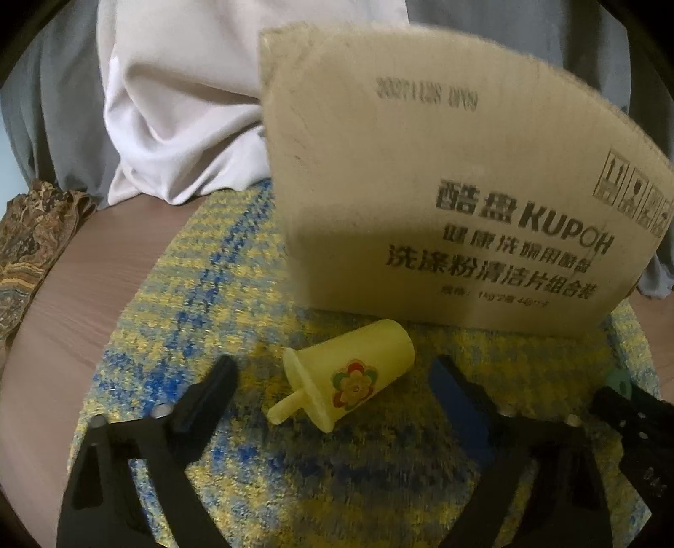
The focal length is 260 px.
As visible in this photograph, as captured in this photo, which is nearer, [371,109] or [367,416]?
[371,109]

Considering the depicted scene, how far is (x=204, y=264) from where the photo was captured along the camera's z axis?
0.646ft

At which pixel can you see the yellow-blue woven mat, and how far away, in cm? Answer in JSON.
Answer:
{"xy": [177, 321], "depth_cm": 15.9}

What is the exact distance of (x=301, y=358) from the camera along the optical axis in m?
0.102

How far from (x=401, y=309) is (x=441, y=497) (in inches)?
4.17

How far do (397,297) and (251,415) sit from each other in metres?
0.099

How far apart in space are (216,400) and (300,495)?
0.061 m

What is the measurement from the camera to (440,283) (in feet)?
0.398

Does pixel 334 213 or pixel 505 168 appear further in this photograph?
pixel 334 213

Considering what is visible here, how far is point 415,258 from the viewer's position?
0.372 ft

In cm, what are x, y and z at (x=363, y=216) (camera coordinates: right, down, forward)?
(1.2, -2.8, 10.2)

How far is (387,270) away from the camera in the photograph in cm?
12.3

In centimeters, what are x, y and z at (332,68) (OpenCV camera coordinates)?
(-0.1, -6.8, 6.0)

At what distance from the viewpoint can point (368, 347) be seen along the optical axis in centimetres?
11.1

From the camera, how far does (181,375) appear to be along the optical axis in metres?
0.132

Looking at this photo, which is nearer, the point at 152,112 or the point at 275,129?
the point at 275,129

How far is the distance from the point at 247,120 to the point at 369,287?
0.276m

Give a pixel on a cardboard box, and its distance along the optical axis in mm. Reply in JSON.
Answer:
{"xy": [442, 190], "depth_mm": 85}

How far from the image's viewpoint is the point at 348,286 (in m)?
0.137

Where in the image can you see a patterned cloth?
[30,248]

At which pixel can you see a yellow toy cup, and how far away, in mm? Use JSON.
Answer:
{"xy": [351, 381], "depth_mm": 100}
